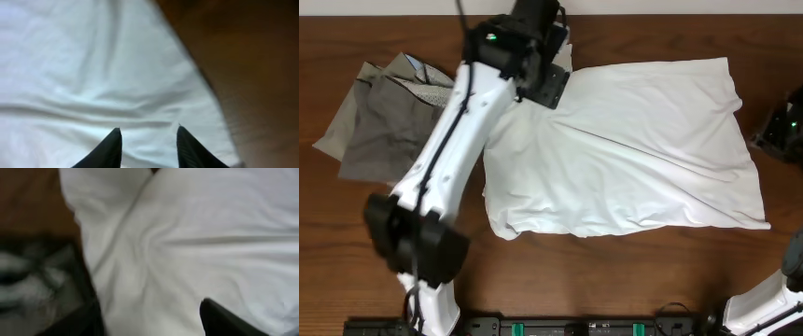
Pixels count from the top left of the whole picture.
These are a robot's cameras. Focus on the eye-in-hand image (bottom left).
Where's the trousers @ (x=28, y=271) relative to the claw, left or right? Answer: left
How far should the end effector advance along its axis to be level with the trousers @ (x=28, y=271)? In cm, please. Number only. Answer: 13.0
